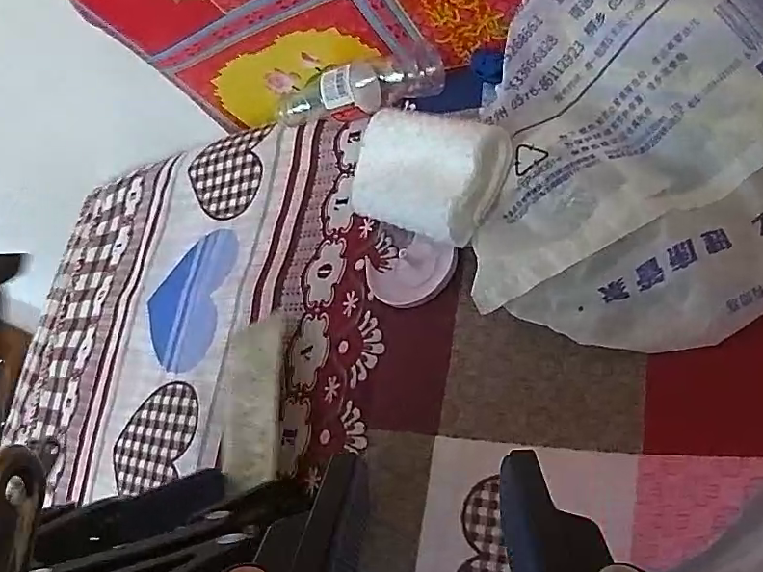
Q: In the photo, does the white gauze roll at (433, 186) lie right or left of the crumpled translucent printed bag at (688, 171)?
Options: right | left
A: left
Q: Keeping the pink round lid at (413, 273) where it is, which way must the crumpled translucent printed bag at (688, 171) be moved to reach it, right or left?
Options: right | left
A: left
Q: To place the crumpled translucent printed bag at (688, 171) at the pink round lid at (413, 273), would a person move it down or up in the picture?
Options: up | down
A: down
